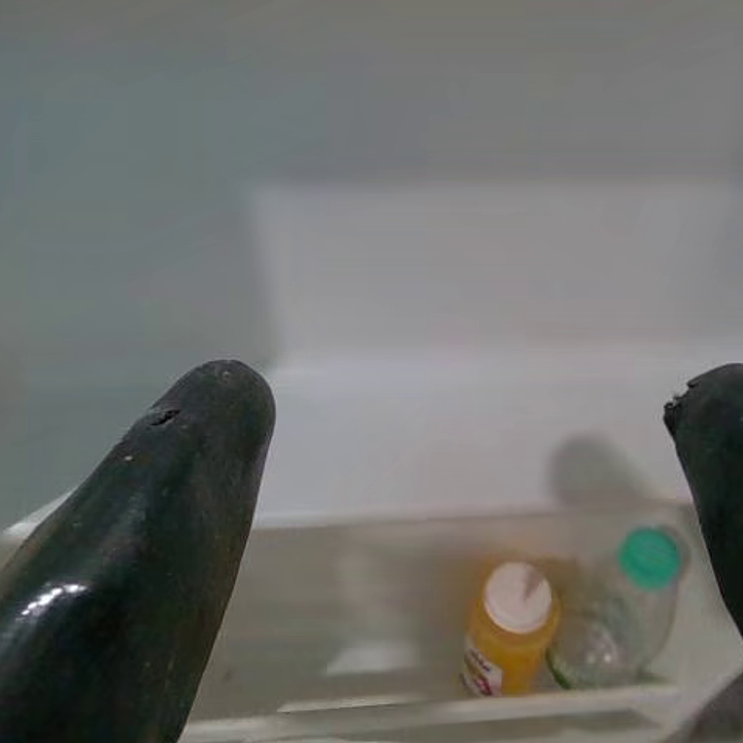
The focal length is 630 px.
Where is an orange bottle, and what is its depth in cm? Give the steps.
Pixel: (514, 614)
Edges: (471, 616), (546, 648)
Size in pixels = √((546 - 471)² + (648 - 616)²) = 82 px
Physical size ≈ 4.6 cm
Depth = focal length · physical size / size in pixels = 630 · 4.6 / 82 = 35.3 cm
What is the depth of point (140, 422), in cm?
7.6
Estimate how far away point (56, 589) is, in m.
0.06
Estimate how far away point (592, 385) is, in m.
0.22
